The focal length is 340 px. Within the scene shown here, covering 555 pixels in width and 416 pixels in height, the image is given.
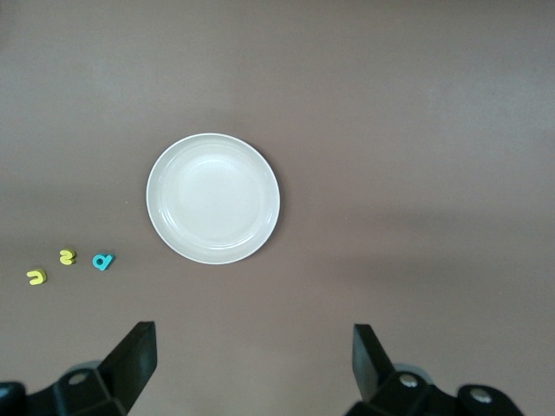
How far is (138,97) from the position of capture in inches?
19.31

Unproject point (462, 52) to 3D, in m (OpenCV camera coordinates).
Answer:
(0.258, -0.221, 0.468)

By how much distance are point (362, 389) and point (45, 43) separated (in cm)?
59.3

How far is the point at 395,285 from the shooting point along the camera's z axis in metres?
0.545

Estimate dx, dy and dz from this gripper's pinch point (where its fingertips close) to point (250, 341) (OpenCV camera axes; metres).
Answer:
(-0.040, 0.167, 0.411)

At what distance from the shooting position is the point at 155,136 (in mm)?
502

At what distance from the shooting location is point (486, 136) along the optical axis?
1.613 feet

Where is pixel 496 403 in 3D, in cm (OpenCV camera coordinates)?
(6.0, 5.4, 9.2)

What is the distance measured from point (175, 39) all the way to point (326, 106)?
23.4cm

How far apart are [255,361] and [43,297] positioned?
1.238 ft

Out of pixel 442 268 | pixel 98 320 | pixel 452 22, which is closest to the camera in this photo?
pixel 452 22

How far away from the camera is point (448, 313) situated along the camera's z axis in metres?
0.554

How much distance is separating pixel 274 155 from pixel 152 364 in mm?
391

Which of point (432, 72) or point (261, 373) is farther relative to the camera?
point (261, 373)

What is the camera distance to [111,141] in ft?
1.659

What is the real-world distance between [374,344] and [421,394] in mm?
30

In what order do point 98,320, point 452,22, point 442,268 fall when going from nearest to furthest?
point 452,22 → point 442,268 → point 98,320

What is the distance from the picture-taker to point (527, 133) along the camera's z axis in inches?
19.27

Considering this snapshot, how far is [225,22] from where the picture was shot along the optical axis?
46.6 cm

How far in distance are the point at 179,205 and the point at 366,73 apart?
340mm

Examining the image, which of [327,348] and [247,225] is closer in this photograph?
[247,225]

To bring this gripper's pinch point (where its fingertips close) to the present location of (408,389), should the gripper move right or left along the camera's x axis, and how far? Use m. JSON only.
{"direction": "right", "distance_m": 0.050}

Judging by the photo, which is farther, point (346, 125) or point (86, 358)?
point (86, 358)

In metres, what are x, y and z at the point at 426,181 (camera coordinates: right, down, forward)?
(0.223, -0.042, 0.508)

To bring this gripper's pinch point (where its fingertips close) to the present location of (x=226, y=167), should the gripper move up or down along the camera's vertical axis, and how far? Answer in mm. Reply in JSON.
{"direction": "up", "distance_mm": 122}

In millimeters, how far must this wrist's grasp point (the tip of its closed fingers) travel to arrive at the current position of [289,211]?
364

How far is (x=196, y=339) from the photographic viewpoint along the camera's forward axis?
0.576 meters
